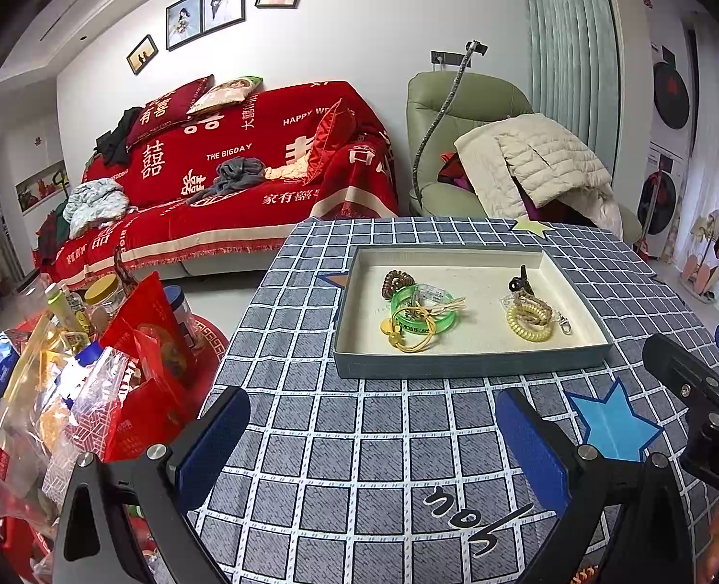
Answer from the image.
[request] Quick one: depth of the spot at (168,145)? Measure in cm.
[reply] 149.5
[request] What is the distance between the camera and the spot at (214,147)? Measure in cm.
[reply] 150.0
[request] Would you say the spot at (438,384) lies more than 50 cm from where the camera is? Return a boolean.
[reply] false
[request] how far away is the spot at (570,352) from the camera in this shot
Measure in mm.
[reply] 229
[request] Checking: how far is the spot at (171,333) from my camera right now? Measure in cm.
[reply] 48.9
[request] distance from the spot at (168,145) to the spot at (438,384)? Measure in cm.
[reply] 212.5
